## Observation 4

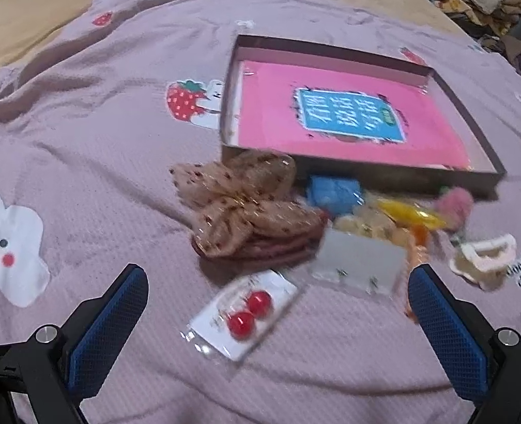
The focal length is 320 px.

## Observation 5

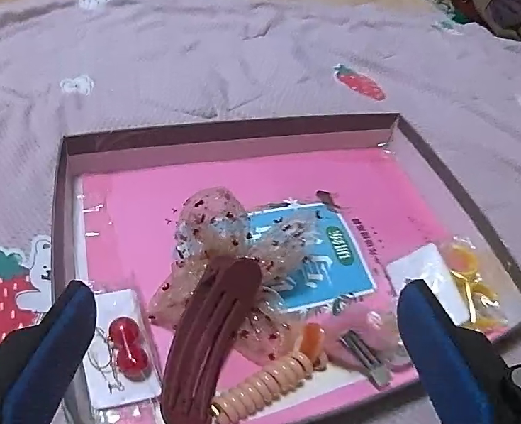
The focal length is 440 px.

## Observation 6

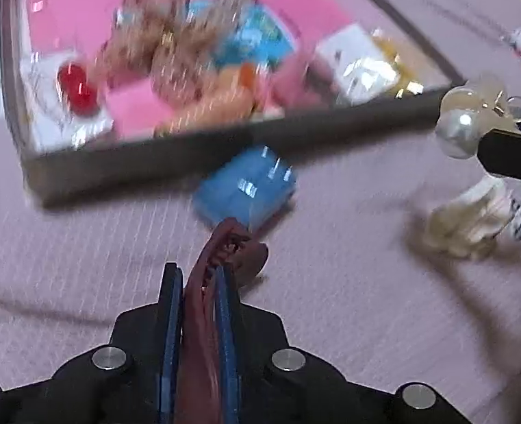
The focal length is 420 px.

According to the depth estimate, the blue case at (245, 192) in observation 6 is 0.197 m from the camera.
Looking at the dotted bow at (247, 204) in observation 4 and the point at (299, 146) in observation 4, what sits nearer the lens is the dotted bow at (247, 204) in observation 4.
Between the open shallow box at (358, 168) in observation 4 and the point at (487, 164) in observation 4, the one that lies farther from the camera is the point at (487, 164) in observation 4.
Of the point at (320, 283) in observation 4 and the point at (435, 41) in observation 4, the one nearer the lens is the point at (320, 283) in observation 4.
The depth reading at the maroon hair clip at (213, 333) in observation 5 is 0.234 m.
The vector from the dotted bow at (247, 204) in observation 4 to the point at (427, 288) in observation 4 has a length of 0.155 m.
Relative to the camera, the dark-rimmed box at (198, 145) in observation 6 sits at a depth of 0.194 m.
